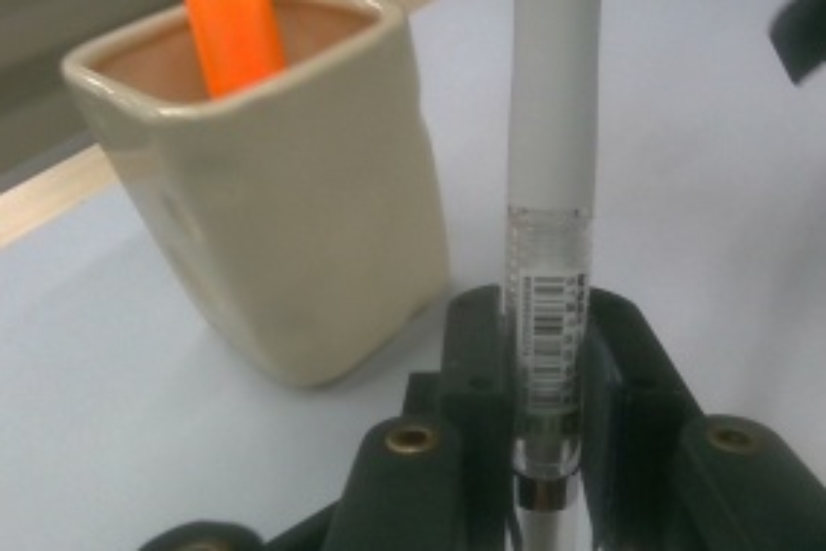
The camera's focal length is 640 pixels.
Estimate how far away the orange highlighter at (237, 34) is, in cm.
19.0
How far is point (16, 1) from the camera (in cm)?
123.2
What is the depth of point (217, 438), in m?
0.212
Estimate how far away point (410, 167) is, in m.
0.197
